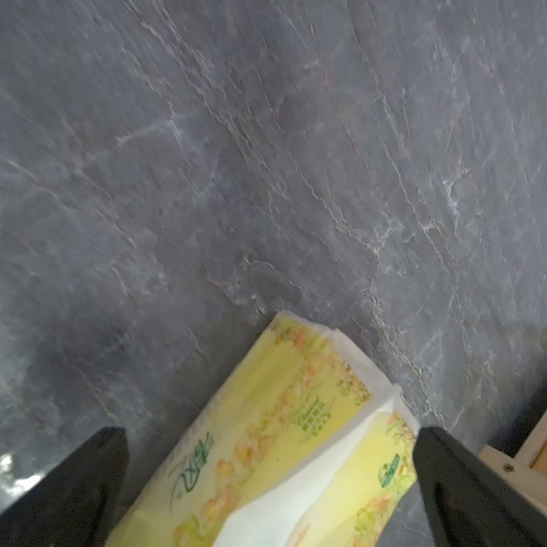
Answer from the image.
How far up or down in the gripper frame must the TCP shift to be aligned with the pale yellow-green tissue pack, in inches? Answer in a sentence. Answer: It's 0.4 in down.
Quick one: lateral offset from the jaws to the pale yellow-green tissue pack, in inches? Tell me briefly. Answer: Estimate: 0.3 in to the right.
